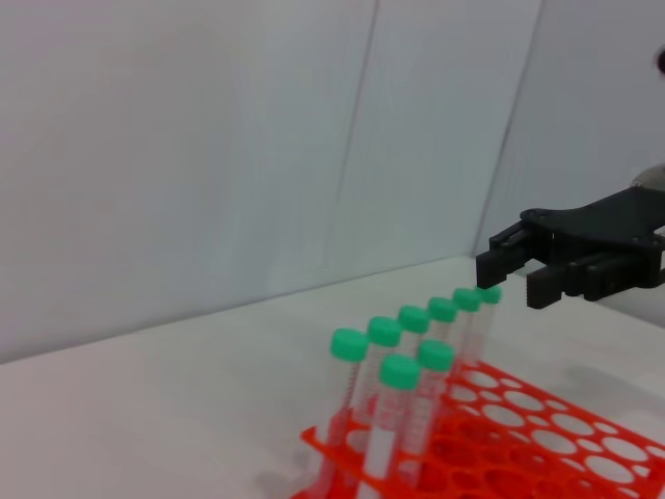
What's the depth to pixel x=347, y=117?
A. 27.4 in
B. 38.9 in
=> A
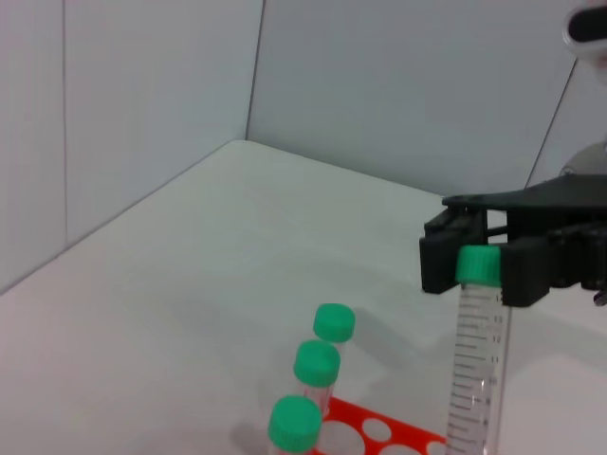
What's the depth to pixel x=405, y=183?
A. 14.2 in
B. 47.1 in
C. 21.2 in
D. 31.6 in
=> D
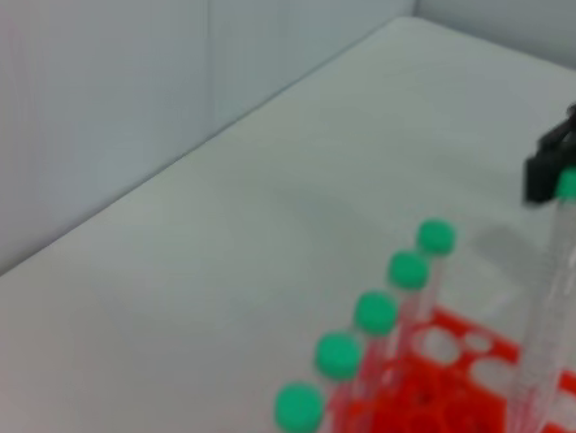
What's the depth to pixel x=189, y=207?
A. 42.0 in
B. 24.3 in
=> B
